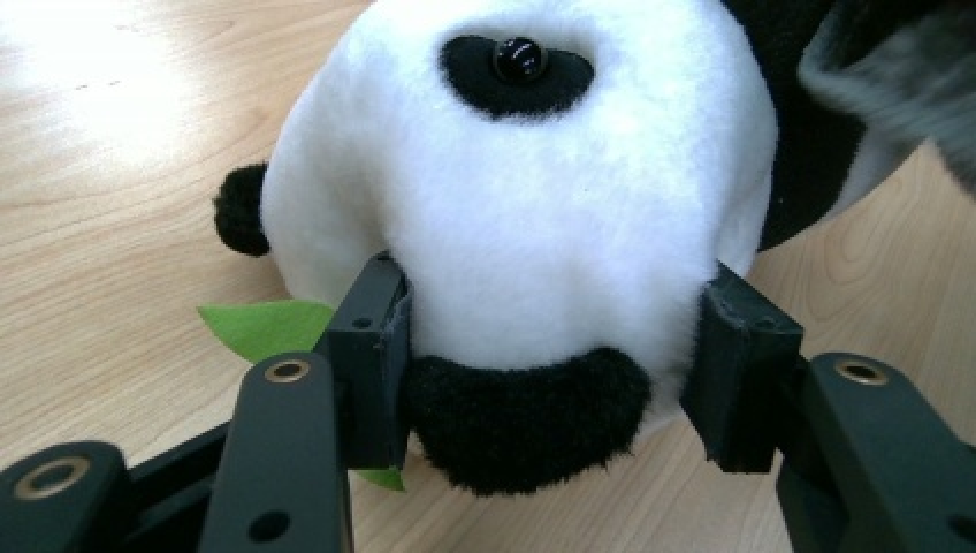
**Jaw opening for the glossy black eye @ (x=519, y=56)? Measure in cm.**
1.0

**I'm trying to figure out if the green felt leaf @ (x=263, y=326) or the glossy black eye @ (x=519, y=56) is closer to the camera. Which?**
glossy black eye

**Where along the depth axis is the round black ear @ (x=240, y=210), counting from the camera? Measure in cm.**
14.5

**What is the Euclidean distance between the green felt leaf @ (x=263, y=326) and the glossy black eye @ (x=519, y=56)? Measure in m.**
0.088

